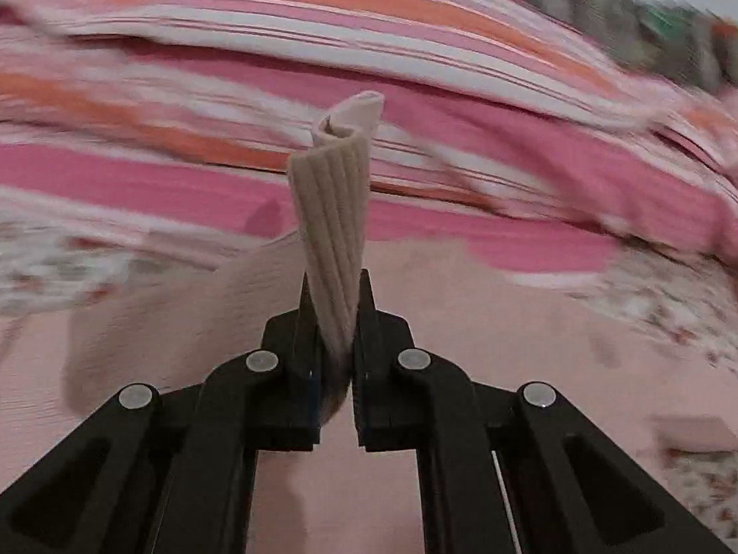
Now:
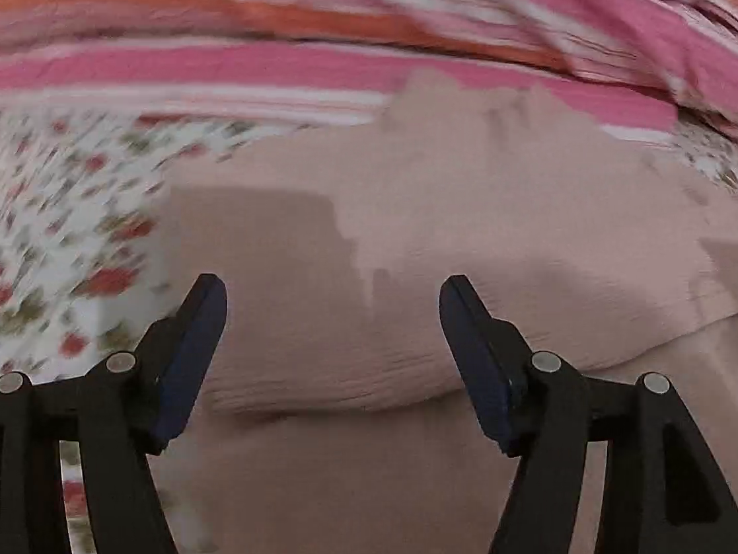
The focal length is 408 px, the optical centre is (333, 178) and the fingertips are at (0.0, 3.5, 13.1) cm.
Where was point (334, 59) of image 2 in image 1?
[254, 194]
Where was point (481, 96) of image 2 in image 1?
[385, 251]
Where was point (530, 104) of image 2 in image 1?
[436, 260]
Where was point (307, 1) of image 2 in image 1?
[227, 136]
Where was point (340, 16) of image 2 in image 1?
[259, 152]
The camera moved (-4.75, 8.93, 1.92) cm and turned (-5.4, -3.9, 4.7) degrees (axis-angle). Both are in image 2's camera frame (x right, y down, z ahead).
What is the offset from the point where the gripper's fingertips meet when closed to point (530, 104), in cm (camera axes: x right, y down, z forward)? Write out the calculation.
In image 1: (436, 260)
Lens distortion: too large to triangulate
Depth by eye: about 29.6 cm
Right of the camera: about 15.8 cm
Down from the camera: about -6.0 cm
Offset = (right, down, depth) - fingertips = (15.8, -6.0, 29.6) - (0.0, 3.5, 13.1) = (15.8, -9.5, 16.5) cm
Between the fingers? no
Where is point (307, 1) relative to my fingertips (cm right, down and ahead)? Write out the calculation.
In image 1: (227, 136)
Lens distortion: too large to triangulate
Depth by eye: about 32.5 cm
Right of the camera: about -2.2 cm
Down from the camera: about -15.1 cm
Offset = (right, down, depth) - fingertips = (-2.2, -15.1, 32.5) - (0.0, 3.5, 13.1) = (-2.2, -18.6, 19.4) cm
Between the fingers? no
